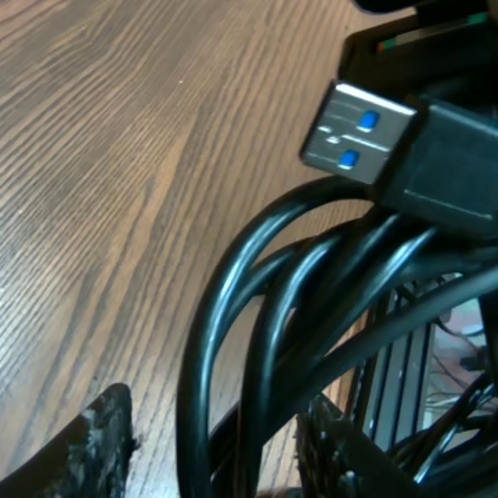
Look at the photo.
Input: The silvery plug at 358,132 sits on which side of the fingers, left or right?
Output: right
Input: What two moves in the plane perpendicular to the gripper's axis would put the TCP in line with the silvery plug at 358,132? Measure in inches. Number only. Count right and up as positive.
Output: [1.1, 2.1]
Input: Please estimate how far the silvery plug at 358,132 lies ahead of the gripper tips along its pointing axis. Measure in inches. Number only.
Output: 0.8
